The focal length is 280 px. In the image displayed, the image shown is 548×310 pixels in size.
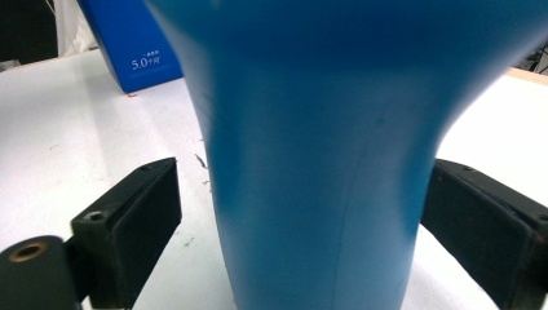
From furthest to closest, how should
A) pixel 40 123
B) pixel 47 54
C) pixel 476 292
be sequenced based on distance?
1. pixel 47 54
2. pixel 40 123
3. pixel 476 292

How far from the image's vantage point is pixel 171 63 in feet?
1.128

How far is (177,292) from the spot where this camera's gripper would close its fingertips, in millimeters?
95

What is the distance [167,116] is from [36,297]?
261 mm

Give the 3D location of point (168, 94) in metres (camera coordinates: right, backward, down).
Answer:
(-0.122, -0.326, -0.069)

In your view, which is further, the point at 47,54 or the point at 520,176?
the point at 47,54

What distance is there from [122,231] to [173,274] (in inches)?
4.26

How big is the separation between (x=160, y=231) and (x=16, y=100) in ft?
1.280

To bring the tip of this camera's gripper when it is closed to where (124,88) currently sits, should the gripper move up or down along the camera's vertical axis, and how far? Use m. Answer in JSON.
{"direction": "up", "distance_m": 0.084}

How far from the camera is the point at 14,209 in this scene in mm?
199

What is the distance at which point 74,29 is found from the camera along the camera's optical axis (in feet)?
4.171

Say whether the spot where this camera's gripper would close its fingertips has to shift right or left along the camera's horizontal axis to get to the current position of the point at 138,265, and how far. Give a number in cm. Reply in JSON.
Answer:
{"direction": "left", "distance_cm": 4.2}

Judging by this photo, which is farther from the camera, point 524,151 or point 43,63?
point 43,63

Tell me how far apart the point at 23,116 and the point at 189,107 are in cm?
18.4

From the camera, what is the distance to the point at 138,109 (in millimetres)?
304

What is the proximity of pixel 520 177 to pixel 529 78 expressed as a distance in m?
0.186

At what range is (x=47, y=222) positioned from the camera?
18.8cm

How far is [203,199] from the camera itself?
0.647 feet

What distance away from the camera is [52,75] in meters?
0.396

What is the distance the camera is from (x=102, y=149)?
0.250 m

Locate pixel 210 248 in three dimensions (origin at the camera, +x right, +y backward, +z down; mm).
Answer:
(-38, -167, 56)

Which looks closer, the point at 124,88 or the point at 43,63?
the point at 124,88

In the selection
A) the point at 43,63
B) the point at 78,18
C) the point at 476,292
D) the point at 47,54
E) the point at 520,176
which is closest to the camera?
the point at 476,292

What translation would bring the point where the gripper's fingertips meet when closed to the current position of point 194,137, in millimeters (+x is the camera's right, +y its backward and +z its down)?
(-81, -144, -22)

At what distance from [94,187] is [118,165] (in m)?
0.026

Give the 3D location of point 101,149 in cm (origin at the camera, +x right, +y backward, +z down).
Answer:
(-15.4, -25.0, -0.5)

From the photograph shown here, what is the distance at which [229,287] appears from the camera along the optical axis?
5.84 inches
